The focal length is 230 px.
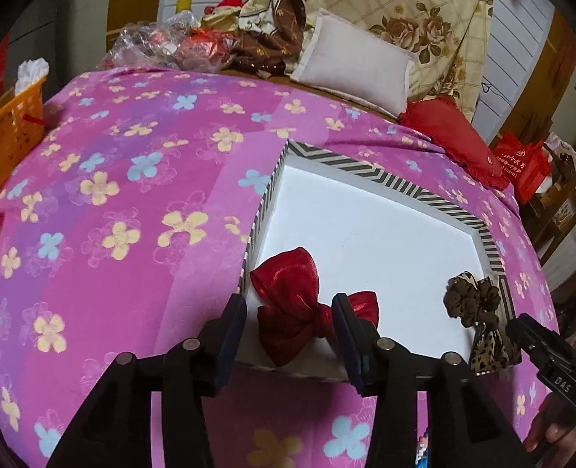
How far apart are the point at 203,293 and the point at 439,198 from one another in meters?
0.298

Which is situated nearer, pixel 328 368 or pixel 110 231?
pixel 328 368

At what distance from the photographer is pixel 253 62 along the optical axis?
568 millimetres

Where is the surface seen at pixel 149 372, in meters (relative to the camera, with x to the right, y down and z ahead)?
(-0.050, 0.049, 0.062)

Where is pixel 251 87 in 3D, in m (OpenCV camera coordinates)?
(-0.080, -0.318, 0.431)

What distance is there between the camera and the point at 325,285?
18.8cm

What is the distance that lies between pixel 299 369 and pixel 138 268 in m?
0.145

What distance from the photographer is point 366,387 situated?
0.205 ft

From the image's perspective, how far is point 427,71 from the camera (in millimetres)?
627

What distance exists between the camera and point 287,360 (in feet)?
0.416

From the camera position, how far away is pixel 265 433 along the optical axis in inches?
4.37

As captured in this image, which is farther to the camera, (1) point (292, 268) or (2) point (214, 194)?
(2) point (214, 194)

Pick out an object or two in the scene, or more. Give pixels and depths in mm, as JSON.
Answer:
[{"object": "white tray", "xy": [366, 231], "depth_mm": 238}, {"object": "red bow", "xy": [290, 308], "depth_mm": 142}, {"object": "flowered bed", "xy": [138, 212], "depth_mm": 187}]

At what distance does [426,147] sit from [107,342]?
2.042 ft

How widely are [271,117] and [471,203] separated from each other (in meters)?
0.434

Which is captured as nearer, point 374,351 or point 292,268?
point 374,351

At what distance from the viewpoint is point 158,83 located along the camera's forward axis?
38.3 cm

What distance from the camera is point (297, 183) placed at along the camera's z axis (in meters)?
0.256
